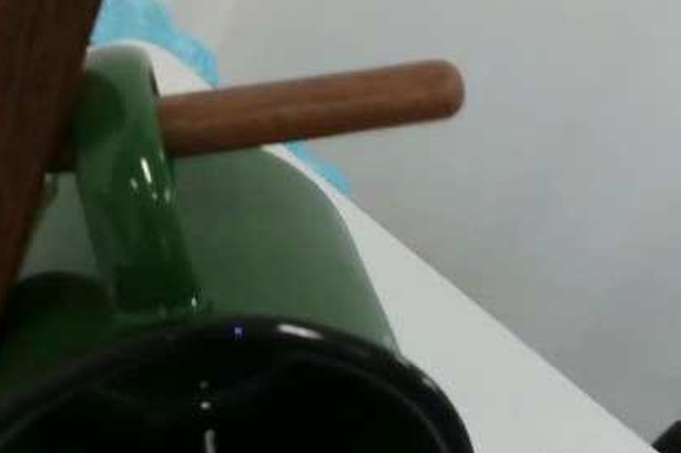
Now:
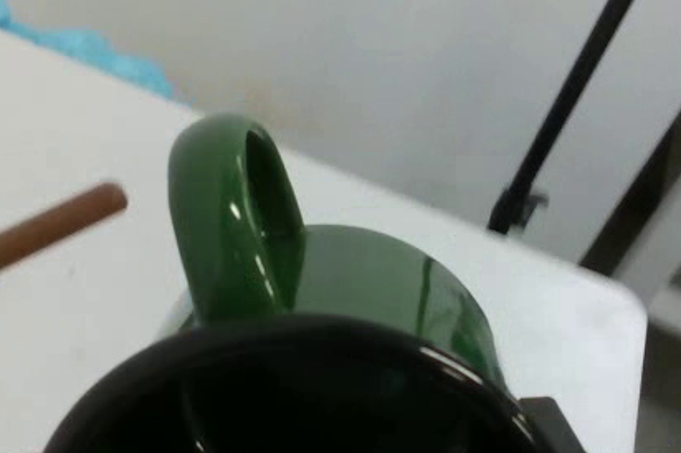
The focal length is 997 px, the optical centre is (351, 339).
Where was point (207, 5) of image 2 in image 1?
[402, 150]
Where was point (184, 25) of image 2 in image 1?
[371, 163]
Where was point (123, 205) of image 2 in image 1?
[455, 108]
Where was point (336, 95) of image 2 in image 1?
[502, 276]
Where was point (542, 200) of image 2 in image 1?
out of view
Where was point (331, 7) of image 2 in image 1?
[529, 186]
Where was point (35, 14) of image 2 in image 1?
hidden
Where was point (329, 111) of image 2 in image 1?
[489, 291]
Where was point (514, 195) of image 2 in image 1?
out of view
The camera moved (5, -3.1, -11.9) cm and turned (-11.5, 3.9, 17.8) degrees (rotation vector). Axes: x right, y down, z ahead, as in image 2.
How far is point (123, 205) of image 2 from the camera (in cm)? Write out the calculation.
Same point in image 1: (455, 108)
Lens distortion: small
Corrected for the turn = (455, 108) rotated by (11.5, -3.9, -17.8) degrees = (280, -124)
Disparity in y = -124 - 205 = -329 px
Pixels from centre = -124 - 339 = -463 px
Depth = (focal length * move down - pixels from centre * move ahead) / disparity = (997 * (-3.1) - (-463) * (-11.9)) / (-329) = (-3090.7 - 5509.7) / (-329) = -8600.4 / (-329) = 26.1 cm
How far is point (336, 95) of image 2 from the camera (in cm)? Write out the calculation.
Same point in image 1: (502, 276)
Lens distortion: small
Corrected for the turn = (502, 276) rotated by (11.5, -3.9, -17.8) degrees = (380, 39)
Disparity in y = 39 - 95 = -56 px
Pixels from centre = 39 - 339 = -300 px
Depth = (focal length * move down - pixels from centre * move ahead) / disparity = (997 * (-3.1) - (-300) * (-11.9)) / (-56) = (-3090.7 - 3570) / (-56) = -6660.7 / (-56) = 118.9 cm
